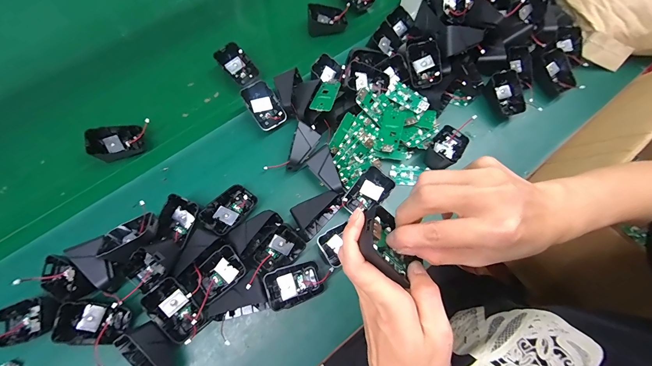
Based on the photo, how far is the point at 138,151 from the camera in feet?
1.432

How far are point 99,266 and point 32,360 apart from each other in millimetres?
139

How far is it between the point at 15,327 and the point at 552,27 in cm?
87.6

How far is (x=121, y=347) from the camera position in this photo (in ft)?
1.083

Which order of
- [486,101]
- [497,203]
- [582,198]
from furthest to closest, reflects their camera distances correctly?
[486,101] > [582,198] > [497,203]

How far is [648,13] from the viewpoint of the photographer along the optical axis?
0.469 metres

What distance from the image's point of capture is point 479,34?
1.410 feet

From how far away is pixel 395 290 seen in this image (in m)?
0.204

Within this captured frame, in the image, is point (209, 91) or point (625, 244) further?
point (209, 91)

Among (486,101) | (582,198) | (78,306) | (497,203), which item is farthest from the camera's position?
(486,101)

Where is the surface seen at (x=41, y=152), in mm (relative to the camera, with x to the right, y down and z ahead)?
(-435, -47, 446)

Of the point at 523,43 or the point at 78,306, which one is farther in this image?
the point at 523,43

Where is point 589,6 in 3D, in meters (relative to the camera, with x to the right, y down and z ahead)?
(0.457, -0.307, 0.505)

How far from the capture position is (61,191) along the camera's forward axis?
421 mm

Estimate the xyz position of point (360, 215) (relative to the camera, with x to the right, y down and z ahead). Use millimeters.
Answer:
(25, 24, 212)

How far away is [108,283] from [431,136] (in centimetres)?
46.4

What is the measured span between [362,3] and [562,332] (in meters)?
0.559

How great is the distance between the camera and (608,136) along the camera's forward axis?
0.427 meters

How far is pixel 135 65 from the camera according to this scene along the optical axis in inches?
21.60

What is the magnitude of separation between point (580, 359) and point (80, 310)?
0.482 metres

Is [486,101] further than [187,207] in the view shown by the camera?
Yes

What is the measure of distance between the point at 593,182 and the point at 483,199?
0.139 metres

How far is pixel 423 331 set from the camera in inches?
7.87
